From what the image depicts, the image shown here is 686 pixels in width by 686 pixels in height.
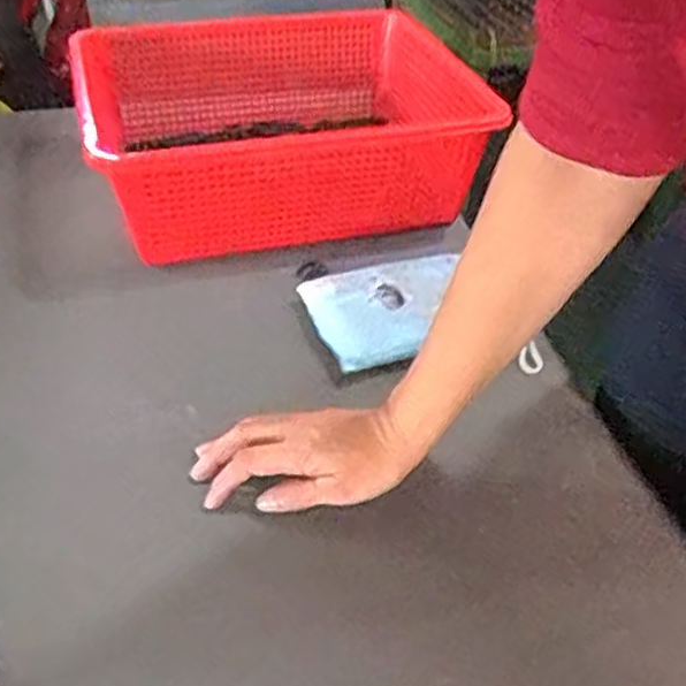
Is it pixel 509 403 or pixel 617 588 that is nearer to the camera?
pixel 617 588

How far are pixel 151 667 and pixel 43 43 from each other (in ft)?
4.092

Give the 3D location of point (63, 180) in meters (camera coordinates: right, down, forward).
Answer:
(-0.319, -0.186, 0.914)

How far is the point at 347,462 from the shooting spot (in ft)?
1.644

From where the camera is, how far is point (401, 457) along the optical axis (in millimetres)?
507

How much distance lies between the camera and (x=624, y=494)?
54.7 centimetres

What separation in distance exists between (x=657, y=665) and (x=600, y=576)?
62mm

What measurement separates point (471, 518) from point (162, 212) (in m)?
0.390

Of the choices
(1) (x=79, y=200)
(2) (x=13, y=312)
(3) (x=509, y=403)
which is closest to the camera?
(3) (x=509, y=403)

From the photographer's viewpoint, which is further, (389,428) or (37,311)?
(37,311)

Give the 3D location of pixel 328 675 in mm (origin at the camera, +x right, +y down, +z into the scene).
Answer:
(-8, 185, 443)

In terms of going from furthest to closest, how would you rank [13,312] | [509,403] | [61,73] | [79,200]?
[61,73] > [79,200] > [13,312] > [509,403]

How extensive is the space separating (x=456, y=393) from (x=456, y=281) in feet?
0.228

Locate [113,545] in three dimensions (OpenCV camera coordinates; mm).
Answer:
(-147, 129, 509)

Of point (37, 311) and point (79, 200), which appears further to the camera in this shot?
point (79, 200)

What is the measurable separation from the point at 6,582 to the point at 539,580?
0.326m

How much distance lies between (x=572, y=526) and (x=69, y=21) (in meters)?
1.446

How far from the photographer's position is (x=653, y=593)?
0.486m

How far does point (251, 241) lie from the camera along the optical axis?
2.509 feet

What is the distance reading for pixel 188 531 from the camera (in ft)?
1.706

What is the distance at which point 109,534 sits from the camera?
1.693ft

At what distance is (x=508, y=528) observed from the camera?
20.50 inches

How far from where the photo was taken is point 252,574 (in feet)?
1.622
